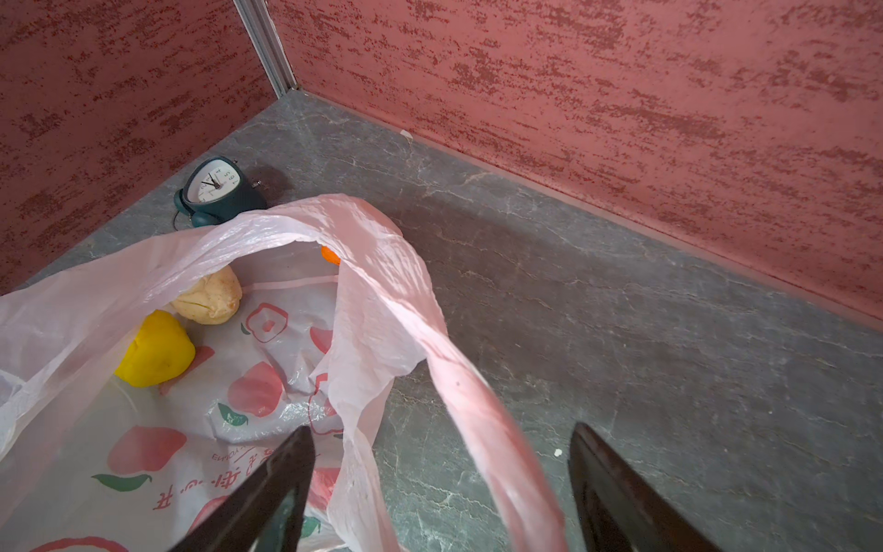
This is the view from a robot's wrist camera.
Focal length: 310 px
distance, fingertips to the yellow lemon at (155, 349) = 34.9 cm
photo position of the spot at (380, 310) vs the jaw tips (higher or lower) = higher
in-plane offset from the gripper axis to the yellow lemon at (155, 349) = left by 27.4 cm, down by 11.8 cm
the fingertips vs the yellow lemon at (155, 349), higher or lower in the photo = lower
